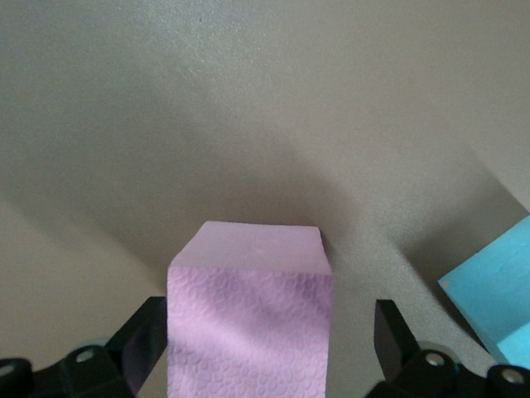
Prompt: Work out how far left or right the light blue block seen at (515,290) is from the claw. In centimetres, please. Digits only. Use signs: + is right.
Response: 10.6

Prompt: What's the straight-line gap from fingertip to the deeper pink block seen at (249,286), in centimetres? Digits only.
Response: 5.0

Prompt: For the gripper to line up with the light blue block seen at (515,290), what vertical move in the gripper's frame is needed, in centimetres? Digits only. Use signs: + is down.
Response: -1.7

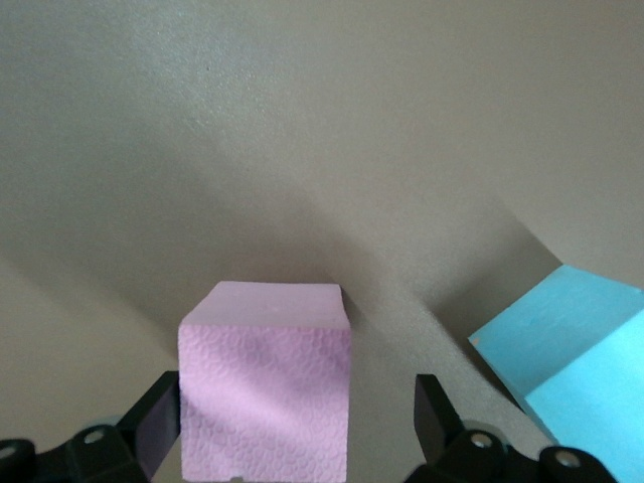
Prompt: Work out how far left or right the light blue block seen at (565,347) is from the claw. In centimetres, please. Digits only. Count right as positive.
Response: 10.4

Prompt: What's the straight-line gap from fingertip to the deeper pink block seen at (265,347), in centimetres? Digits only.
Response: 4.6

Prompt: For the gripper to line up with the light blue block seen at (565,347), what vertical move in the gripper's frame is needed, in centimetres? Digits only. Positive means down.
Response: -2.4

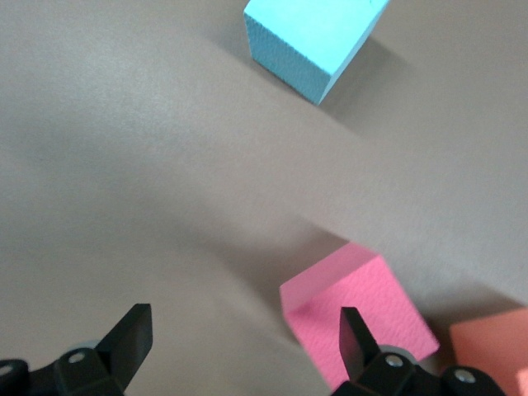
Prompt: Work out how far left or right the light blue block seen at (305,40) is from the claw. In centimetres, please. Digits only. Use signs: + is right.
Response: 3.1

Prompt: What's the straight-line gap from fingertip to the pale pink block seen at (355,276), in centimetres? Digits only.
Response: 6.1

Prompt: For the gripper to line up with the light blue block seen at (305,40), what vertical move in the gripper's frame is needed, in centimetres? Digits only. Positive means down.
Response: -14.6

